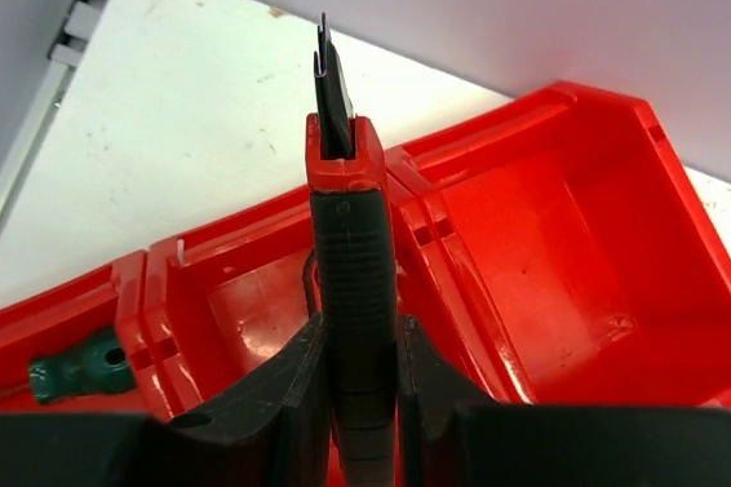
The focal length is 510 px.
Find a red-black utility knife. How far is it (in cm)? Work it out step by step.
Location: (349, 251)
Edge pixels: (316, 261), (393, 252)
Size in the image = sqrt((393 - 316)**2 + (261 - 252)**2) = 78 px
Physical size ~ 1.7 cm
Distance = focal length * physical size / size in the image = 510 * 1.7 / 78 = 11.1 cm
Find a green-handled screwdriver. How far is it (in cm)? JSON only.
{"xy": [84, 367], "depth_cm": 22.9}
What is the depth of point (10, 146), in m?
0.283
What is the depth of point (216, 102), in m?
0.278
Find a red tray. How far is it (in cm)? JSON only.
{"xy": [730, 328], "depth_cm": 22.1}
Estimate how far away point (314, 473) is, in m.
0.098
